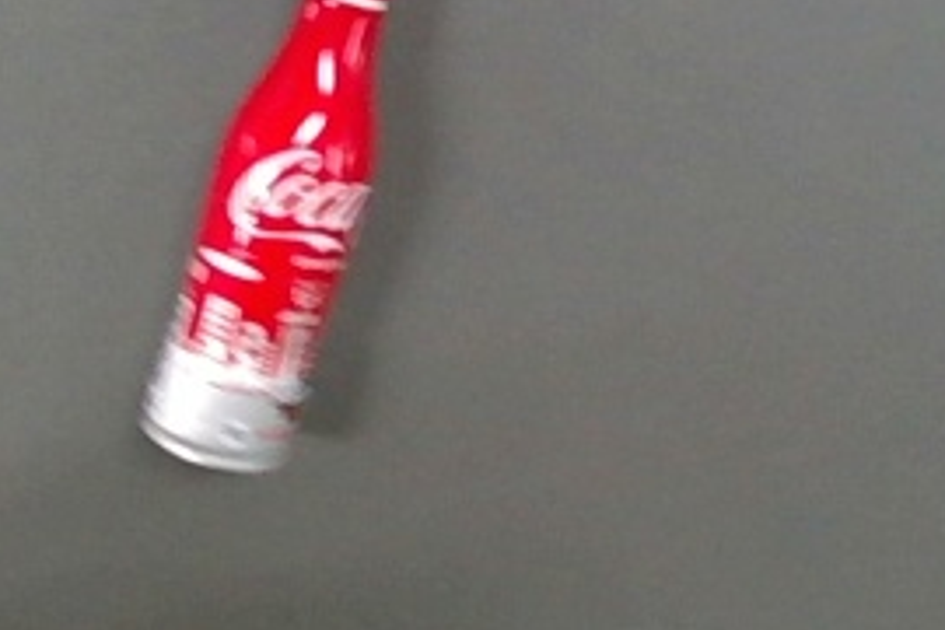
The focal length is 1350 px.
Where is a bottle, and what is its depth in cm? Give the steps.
Pixel: (288, 190)
Endpoints: (214, 180), (358, 224)
Size in pixels = sqrt((358 - 214)**2 + (224 - 180)**2) = 151 px
Actual size ~ 4.9 cm
Distance from the camera = focal length * actual size / size in pixels = 1350 * 4.9 / 151 = 43.8 cm
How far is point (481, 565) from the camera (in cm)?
51.5
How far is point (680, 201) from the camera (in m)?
0.490
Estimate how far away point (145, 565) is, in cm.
51.3
